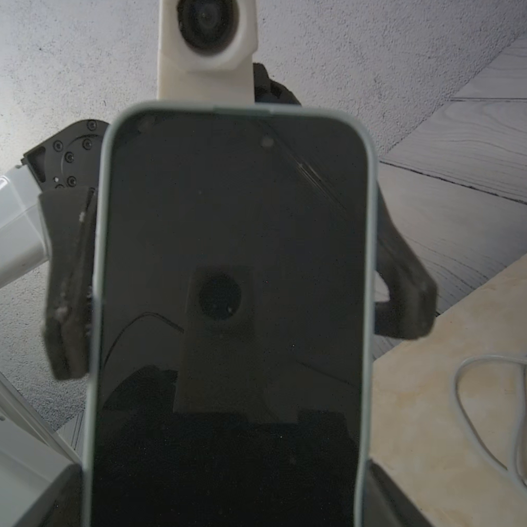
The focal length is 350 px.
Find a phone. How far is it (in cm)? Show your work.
Position in the image: (178, 320)
Endpoints: (91, 330), (368, 340)
Size in pixels = sqrt((368 - 91)^2 + (340 - 330)^2) = 277 px
True size: about 7.0 cm
Depth = focal length * true size / size in pixels = 350 * 7.0 / 277 = 8.8 cm
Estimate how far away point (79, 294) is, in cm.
8.8
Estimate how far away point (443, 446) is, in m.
0.373
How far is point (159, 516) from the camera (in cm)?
9.2
